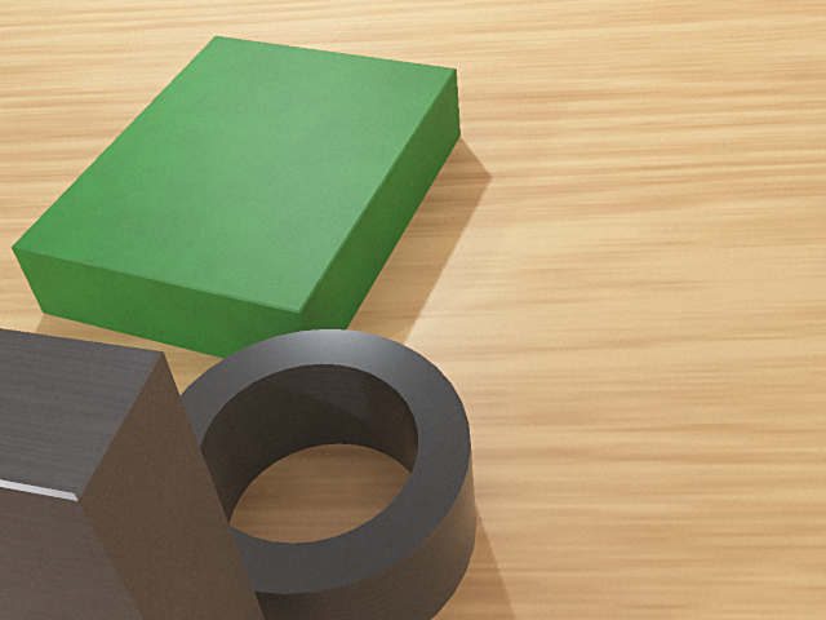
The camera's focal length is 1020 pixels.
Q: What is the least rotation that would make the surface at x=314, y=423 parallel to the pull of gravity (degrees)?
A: 0 degrees.
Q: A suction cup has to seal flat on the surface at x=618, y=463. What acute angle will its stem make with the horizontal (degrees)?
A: 90 degrees.
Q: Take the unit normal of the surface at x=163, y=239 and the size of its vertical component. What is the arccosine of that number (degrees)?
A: 0 degrees.
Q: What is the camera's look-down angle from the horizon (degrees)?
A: 45 degrees.
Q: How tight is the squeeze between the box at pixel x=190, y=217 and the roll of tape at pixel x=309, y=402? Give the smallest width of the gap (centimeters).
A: 1.6 cm.
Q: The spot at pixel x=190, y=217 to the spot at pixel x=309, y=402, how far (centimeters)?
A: 11.4 cm.
